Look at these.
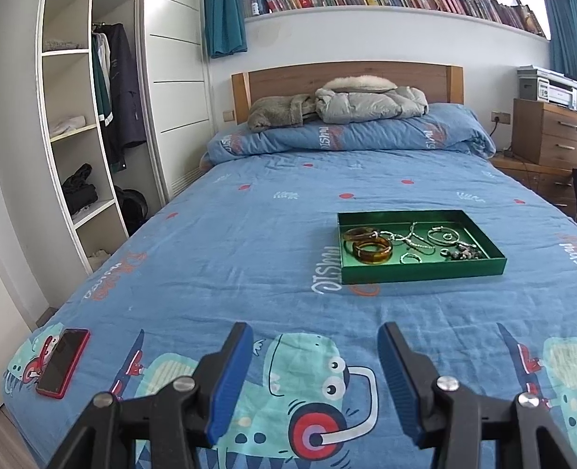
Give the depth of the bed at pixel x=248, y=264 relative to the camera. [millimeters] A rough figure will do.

549 mm

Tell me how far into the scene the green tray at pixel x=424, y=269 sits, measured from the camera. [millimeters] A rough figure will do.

422 mm

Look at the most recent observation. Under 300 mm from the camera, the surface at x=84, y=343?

no

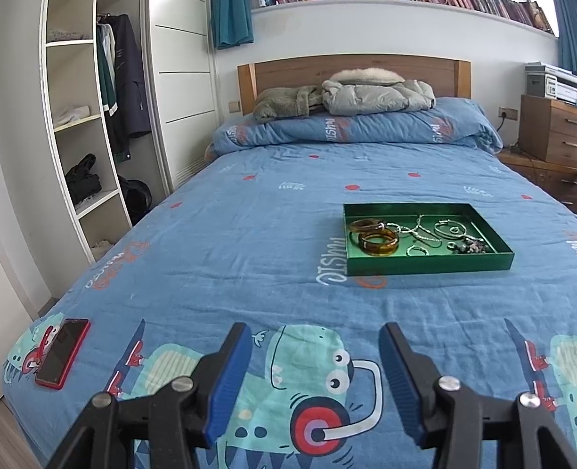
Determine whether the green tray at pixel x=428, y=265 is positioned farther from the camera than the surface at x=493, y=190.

no

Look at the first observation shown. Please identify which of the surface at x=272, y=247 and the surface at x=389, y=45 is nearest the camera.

the surface at x=272, y=247

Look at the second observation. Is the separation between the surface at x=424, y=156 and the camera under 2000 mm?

yes

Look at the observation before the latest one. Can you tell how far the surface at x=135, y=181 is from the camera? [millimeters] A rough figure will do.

1520 mm

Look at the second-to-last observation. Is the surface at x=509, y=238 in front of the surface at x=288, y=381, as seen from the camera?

no

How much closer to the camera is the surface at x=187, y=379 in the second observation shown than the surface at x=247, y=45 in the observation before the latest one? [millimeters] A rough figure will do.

1639 mm

